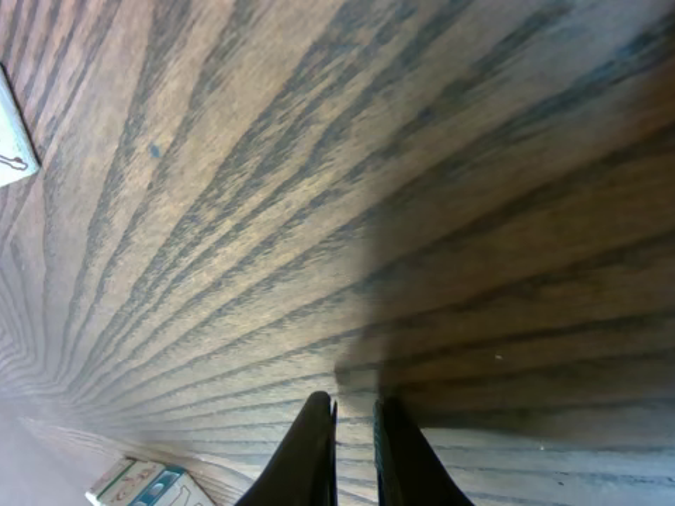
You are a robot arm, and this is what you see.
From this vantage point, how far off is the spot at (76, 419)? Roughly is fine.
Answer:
0.36 m.
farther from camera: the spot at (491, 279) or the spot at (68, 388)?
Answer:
The spot at (68, 388).
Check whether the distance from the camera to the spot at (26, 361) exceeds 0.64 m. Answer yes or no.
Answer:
No.
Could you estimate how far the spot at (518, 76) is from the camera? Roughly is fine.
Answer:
0.05 m.
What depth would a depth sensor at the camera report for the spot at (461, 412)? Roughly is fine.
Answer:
0.08 m.
